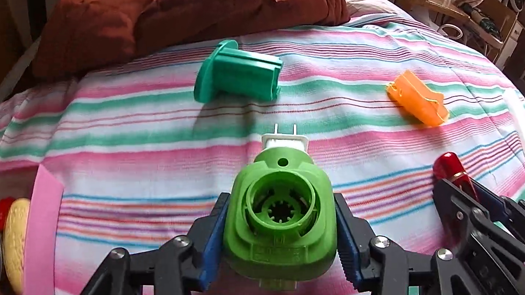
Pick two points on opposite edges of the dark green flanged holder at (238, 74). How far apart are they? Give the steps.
Actual size: about 6.2 cm
Edges: (198, 71), (280, 71)
Size in the image = 280 - 198 = 82 px
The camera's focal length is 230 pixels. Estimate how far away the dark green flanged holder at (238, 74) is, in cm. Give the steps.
Distance from the camera = focal length * actual size / size in the image = 230 * 6.2 / 82 = 17.4 cm
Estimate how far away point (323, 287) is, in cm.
10.2
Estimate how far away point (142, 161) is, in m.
0.139
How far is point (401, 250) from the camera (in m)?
0.068
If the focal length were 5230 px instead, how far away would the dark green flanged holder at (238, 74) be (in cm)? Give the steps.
Distance from the camera = focal length * actual size / size in the image = 5230 * 6.2 / 82 = 395.4 cm
